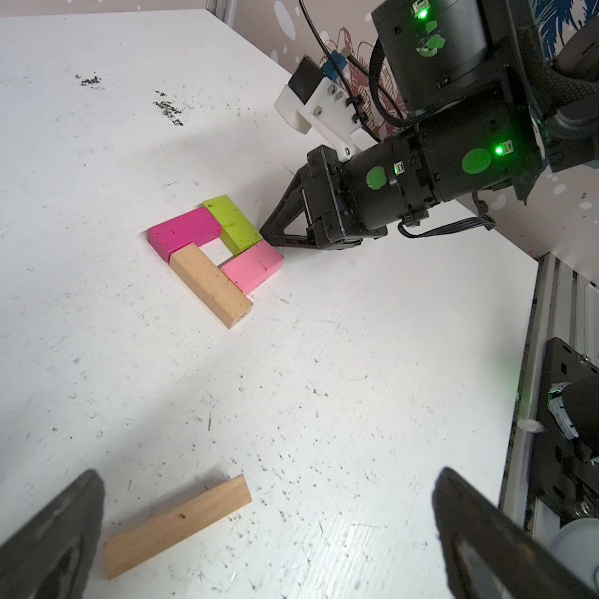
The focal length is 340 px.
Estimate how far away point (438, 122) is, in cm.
21.7
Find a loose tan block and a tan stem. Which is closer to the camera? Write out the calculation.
Loose tan block: pixel (175, 523), depth ≈ 17.3 cm
Tan stem: pixel (211, 285), depth ≈ 27.5 cm
Compare the depths: 17.3 < 27.5
Answer: loose tan block
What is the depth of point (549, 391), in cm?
34.1
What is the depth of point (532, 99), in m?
0.177
